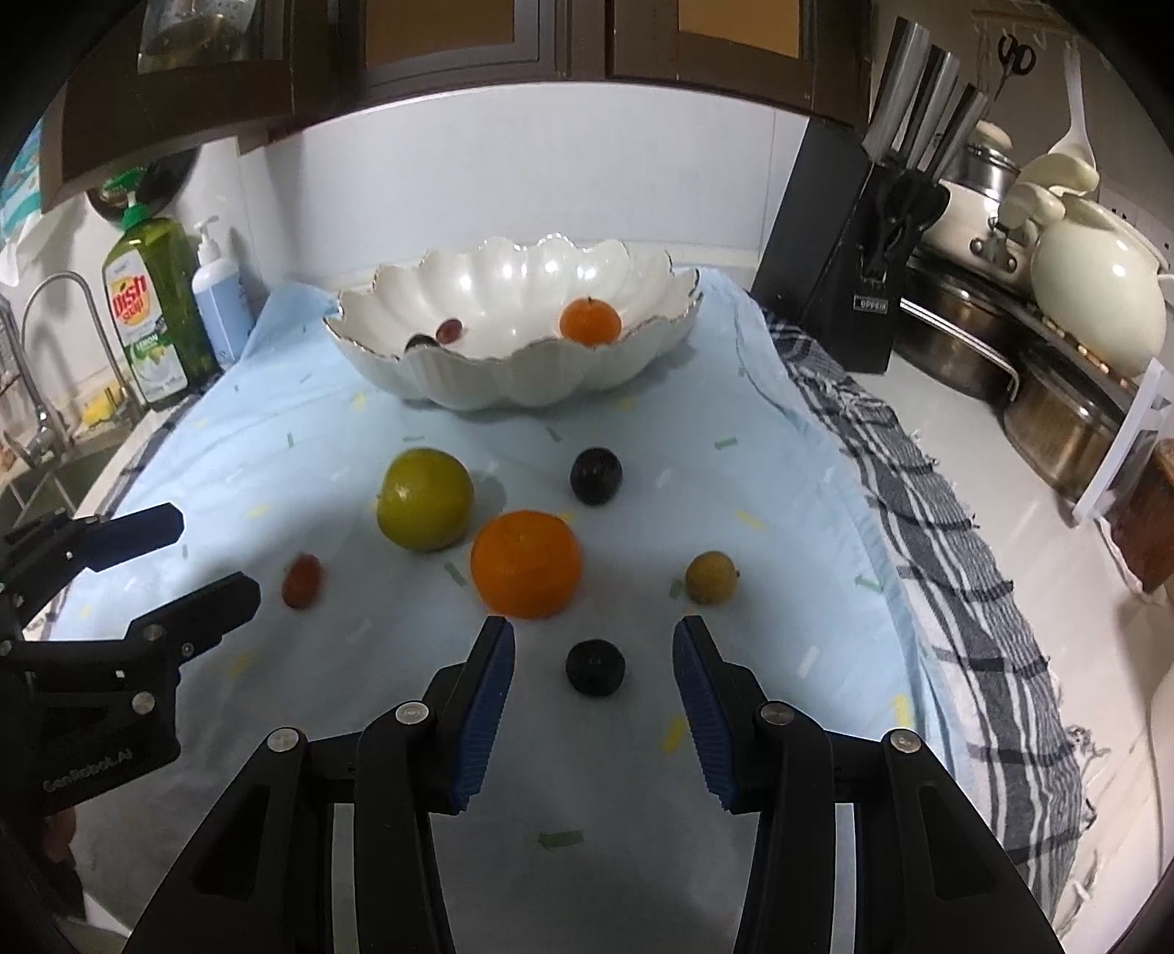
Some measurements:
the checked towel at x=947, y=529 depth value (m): 0.22
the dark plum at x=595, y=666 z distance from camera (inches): 6
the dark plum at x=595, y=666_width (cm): 2
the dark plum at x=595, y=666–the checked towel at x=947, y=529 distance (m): 0.23
